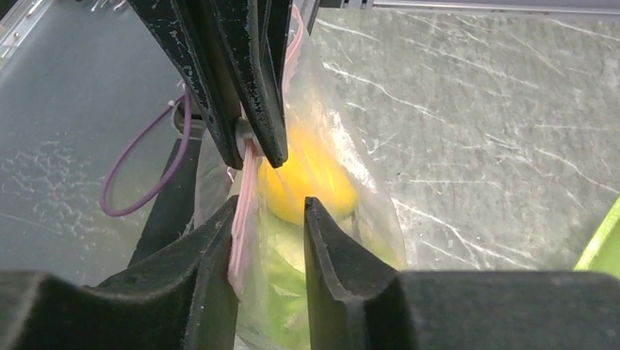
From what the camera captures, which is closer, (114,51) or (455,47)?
(455,47)

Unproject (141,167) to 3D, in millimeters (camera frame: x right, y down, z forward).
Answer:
(-220, -9, 523)

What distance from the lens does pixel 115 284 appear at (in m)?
0.070

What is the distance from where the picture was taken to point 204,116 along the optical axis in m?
0.130

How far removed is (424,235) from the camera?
0.448m

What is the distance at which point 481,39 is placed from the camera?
576 millimetres

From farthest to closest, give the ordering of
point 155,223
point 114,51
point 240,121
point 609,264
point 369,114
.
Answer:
point 114,51 > point 369,114 > point 155,223 > point 609,264 > point 240,121

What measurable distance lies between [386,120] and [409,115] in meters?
0.030

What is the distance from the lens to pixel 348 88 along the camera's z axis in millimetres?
557

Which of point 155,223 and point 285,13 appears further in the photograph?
point 155,223

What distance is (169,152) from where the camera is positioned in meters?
0.529

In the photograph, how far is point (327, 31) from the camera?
2.022 feet

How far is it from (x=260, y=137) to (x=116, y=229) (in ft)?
1.372

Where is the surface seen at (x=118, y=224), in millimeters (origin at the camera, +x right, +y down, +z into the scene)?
(-233, 60, 487)

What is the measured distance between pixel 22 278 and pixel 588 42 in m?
0.680

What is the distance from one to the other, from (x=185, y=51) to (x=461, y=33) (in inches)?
22.05

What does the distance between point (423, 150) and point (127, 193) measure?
37.1 cm

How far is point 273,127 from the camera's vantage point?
134 millimetres

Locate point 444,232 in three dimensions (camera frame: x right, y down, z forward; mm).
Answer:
(143, 61, 448)

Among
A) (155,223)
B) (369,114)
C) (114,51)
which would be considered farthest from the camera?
(114,51)

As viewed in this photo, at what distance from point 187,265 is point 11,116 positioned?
680 mm

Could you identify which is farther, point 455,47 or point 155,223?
point 455,47

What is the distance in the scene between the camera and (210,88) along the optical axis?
12.3cm
